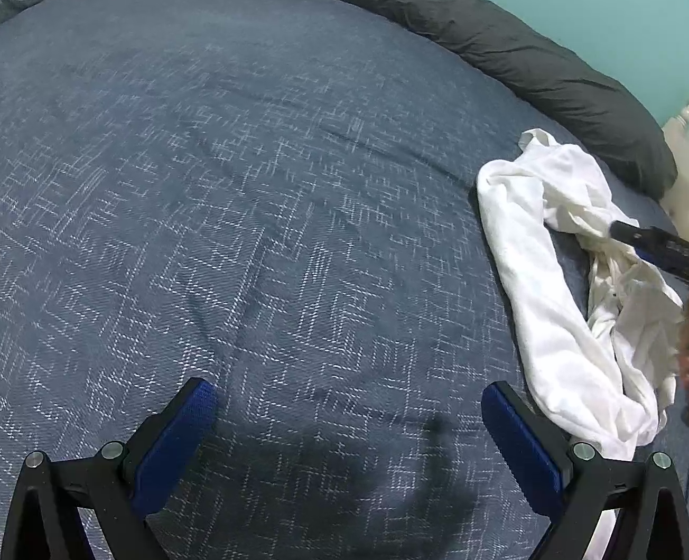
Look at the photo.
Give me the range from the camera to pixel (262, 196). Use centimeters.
Approximately 19.0 cm.
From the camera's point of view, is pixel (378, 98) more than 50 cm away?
No.
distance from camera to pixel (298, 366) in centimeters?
Approximately 14.4 cm.
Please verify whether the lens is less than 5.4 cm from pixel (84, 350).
No.
